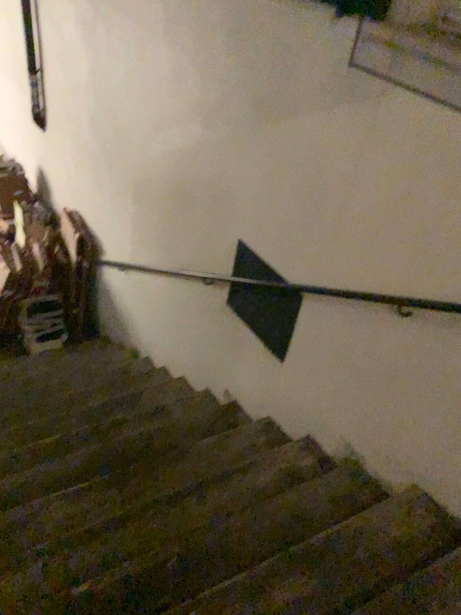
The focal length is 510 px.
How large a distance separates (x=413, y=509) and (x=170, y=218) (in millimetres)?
2403

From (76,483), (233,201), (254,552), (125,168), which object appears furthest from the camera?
(125,168)

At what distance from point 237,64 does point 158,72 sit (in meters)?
0.91

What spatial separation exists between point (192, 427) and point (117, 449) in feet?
1.48

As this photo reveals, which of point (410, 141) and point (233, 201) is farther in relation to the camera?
point (233, 201)

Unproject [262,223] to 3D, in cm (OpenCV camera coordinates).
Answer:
(17, -41, 269)

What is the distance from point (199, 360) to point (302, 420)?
109cm

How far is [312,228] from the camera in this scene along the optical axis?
236cm

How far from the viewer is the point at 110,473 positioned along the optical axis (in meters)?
2.55

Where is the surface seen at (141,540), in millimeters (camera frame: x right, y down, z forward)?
(-351, 955, 2027)

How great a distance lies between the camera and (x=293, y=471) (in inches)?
94.1

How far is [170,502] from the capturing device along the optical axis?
227cm

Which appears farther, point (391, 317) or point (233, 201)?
point (233, 201)

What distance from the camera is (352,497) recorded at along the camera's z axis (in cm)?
218

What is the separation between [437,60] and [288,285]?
4.12ft

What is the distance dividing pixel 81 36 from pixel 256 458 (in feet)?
12.3

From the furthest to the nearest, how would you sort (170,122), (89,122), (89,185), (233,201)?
(89,185)
(89,122)
(170,122)
(233,201)

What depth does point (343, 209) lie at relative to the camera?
85.0 inches

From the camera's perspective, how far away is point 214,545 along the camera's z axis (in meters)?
1.98

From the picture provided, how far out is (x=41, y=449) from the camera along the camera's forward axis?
9.59 feet

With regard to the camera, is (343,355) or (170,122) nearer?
(343,355)

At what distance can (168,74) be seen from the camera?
3.13 metres

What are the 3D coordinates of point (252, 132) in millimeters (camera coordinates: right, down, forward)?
(113, -851, 2564)
